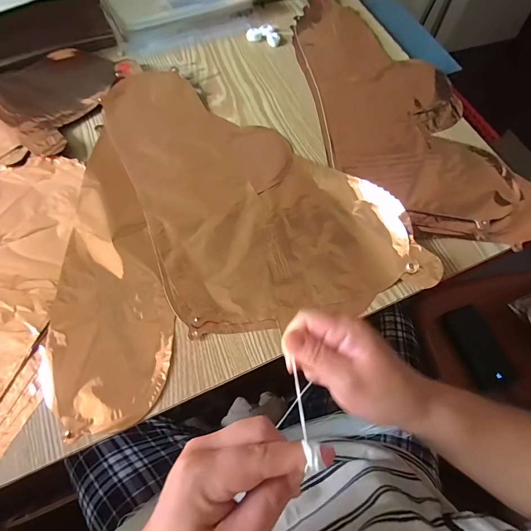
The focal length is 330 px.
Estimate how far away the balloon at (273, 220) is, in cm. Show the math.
Opposite edges: (103, 100), (440, 278)
Real size ~ 45.2 cm
Size in the image = sqrt((440 - 103)**2 + (278 - 100)**2) = 381 px
Depth = focal length * real size / size in the image = 330 * 45.2 / 381 = 39.1 cm
